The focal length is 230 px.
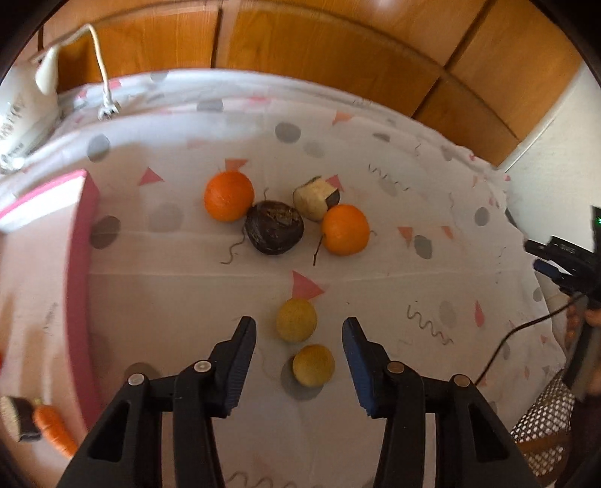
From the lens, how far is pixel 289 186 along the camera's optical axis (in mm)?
212

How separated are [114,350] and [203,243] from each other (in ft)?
0.334

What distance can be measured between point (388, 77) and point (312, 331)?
1.393ft

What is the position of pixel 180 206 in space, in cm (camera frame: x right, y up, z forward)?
(-9.7, 4.5, 16.8)

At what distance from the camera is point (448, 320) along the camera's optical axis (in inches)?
7.68

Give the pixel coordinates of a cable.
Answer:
[514,331]

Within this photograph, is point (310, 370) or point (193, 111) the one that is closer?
point (310, 370)

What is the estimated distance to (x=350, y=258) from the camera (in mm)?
193

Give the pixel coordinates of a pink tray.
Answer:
(81, 263)

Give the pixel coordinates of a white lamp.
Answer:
[47, 71]

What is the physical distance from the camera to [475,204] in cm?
26.6

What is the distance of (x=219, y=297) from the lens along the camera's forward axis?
0.146m

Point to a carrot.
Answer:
[53,426]

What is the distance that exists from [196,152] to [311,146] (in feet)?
0.431

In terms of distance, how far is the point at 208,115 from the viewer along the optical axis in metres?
0.203

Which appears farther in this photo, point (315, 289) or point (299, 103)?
point (299, 103)

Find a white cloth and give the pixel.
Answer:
[376,210]

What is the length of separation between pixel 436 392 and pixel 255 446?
110mm

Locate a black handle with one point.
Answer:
(564, 259)

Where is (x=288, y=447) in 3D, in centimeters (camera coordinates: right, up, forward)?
(-0.6, -11.8, 11.1)

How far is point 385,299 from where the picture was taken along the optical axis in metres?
0.185

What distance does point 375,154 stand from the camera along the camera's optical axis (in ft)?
0.898

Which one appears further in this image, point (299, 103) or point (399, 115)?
point (399, 115)
